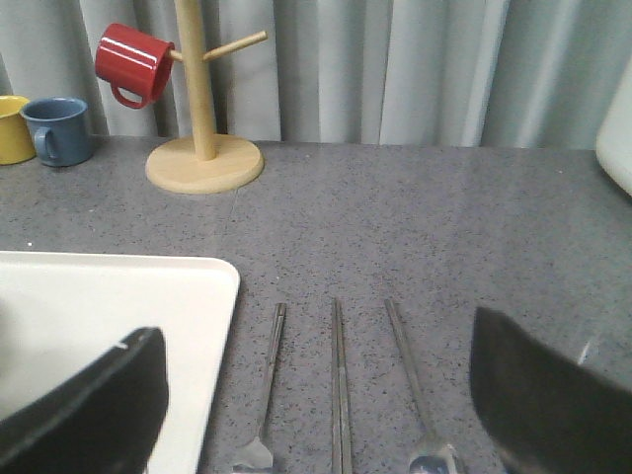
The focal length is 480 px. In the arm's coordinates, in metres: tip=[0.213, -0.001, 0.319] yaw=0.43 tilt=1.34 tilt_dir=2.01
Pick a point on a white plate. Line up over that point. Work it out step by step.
White plate: at (69, 305)
Spot straight below the gripper: below the picture
Error right in the picture ≈ -0.219 m
Error up in the picture ≈ 0.232 m
Picture right, in the arm's axes = (cos(yaw), sin(yaw)) = (cos(0.43), sin(0.43)) = (0.909, 0.417)
Picture up, in the arm's axes = (-sin(yaw), cos(yaw)) = (-0.417, 0.909)
Move = error right · picture right + error up · picture up = -0.219 · (0.909, 0.417) + 0.232 · (-0.417, 0.909) = (-0.296, 0.120) m
New position = tip + move = (0.213, -0.001) + (-0.296, 0.120) = (-0.083, 0.119) m
Distance to move = √((-0.296)² + 0.120²) = 0.319 m
Lined up before moving (within 0.02 m)? 0.319 ≥ 0.02, so no
